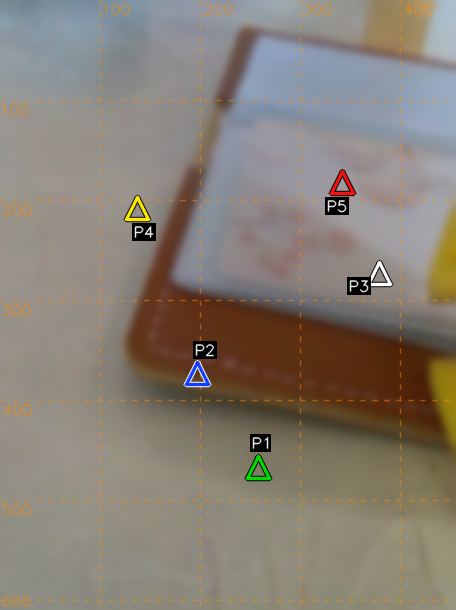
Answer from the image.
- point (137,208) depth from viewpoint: 12.5 centimeters.
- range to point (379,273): 10.1 centimeters.
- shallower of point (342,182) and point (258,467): Point (258,467).
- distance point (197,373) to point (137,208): 5.2 centimeters.
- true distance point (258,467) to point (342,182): 6.4 centimeters.
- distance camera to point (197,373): 8.4 centimeters.
